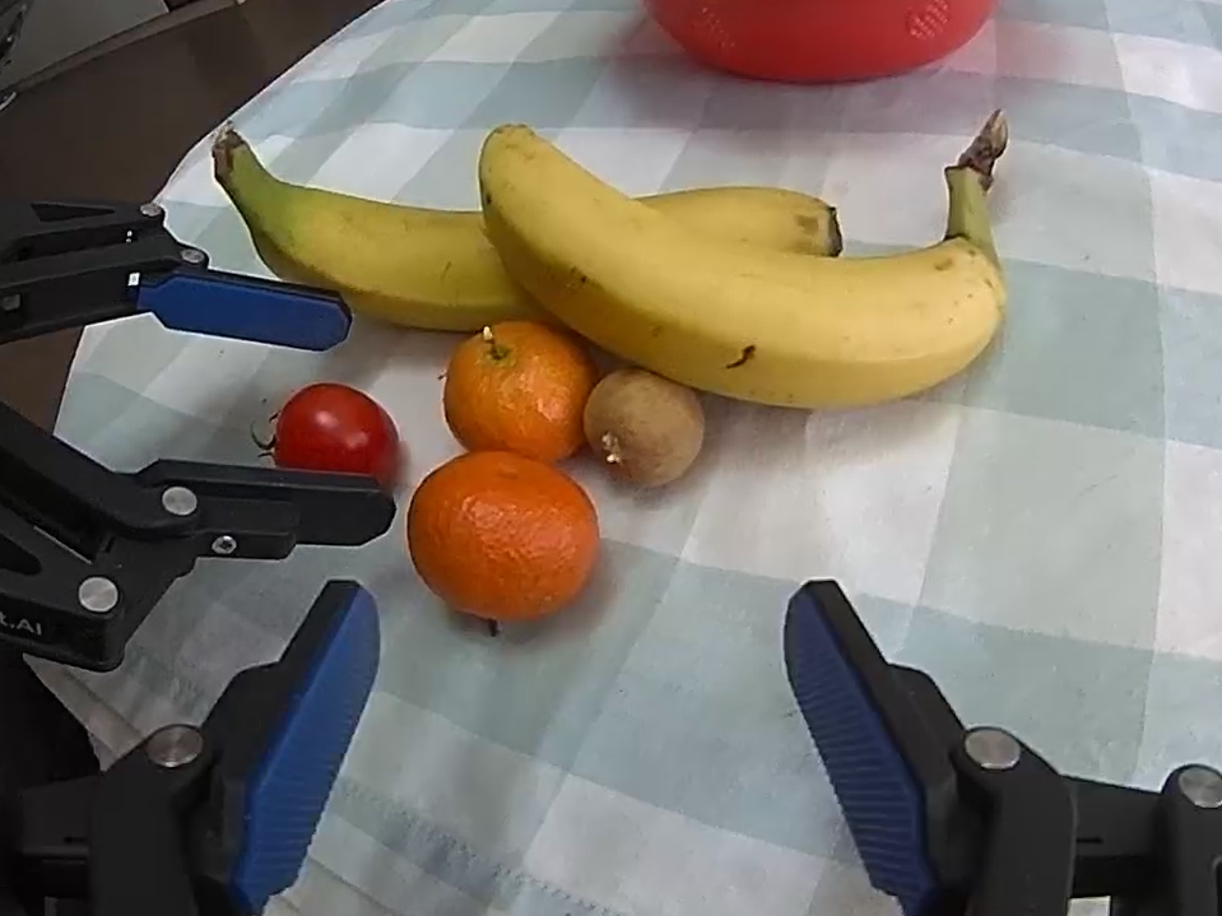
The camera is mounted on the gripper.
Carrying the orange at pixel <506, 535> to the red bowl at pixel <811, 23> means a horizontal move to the right in the frame.
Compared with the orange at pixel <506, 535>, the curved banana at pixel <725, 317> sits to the right in the photo.
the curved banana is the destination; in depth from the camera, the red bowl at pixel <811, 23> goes closer
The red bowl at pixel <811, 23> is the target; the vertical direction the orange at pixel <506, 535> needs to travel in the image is up.
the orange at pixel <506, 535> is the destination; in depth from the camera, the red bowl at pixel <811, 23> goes closer
